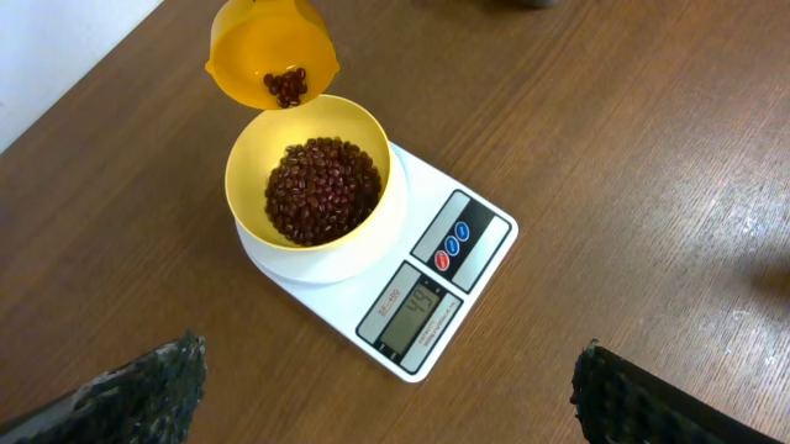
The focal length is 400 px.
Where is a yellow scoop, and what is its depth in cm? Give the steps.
Position in the image: (273, 49)
Endpoints: (209, 54), (336, 54)
Size in pixels = 336 - 209 = 127 px
Physical size: about 6.2 cm
Distance = focal length * physical size / size in pixels = 400 * 6.2 / 127 = 19.5 cm
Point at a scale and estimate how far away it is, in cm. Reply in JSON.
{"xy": [421, 173], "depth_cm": 33.8}
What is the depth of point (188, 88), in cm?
42.2
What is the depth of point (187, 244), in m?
0.363
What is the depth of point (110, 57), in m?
0.447
